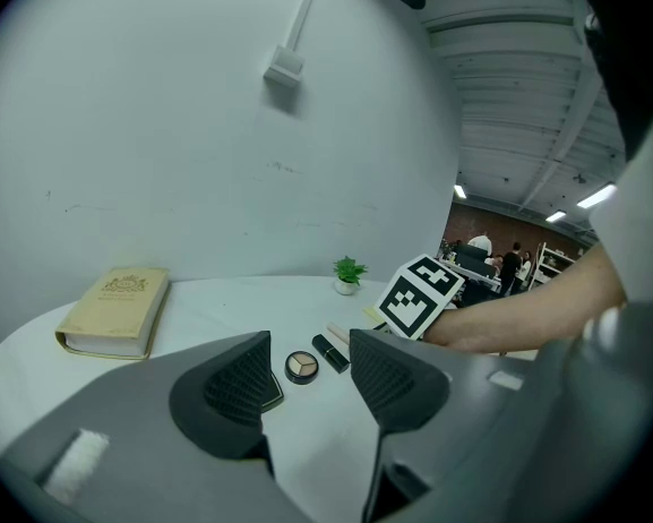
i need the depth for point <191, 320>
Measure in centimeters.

About 26 centimeters.

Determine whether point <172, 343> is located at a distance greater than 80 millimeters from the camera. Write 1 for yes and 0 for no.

1

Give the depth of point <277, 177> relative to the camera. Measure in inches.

About 16 inches.

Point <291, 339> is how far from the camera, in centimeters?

About 30 centimeters.

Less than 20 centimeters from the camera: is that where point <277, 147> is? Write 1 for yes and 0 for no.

0

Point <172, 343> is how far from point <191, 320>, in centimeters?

About 6 centimeters.

